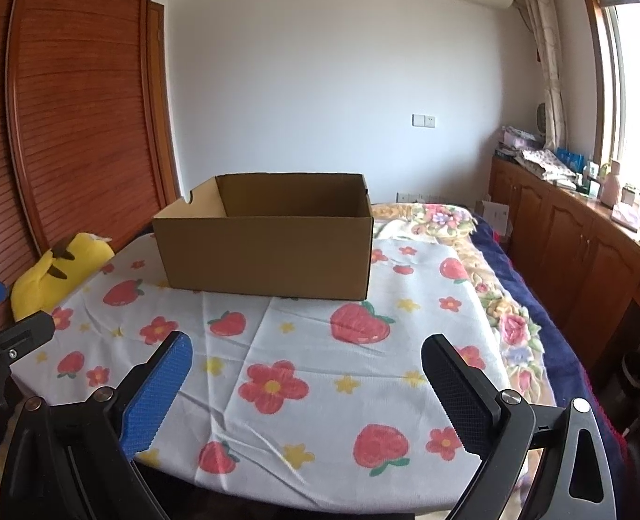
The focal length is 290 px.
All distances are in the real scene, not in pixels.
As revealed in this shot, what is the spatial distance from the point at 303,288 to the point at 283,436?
0.207 meters

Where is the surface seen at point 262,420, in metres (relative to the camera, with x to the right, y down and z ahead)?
(-0.051, 0.149, 0.234)

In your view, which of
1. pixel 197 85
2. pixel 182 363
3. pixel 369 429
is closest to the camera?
pixel 182 363

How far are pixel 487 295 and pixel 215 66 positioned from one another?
87.59 inches

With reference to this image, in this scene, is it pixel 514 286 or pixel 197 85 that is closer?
pixel 514 286

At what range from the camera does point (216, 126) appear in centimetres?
194.9

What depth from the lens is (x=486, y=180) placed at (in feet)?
6.323

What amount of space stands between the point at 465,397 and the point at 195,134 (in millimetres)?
2419

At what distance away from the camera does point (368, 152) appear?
196.8cm

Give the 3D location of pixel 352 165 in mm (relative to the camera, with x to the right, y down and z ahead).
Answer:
(243, -695, 2029)

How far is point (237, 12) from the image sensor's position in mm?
1455

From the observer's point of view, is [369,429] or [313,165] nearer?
[369,429]

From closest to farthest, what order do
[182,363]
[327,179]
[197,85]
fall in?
[182,363]
[327,179]
[197,85]

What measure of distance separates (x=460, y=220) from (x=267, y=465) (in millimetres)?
1303

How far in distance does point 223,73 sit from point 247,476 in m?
2.292

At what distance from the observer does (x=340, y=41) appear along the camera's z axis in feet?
5.115

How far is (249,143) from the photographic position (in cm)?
200.9

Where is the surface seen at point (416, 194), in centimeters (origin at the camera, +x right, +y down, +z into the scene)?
(74.1, -49.8, 207.8)

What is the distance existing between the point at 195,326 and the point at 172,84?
7.535 ft

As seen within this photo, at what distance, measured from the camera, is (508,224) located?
165.7cm

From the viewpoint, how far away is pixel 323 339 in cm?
33.1

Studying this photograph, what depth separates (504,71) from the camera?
1.465 m

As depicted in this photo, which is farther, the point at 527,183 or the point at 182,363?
the point at 527,183
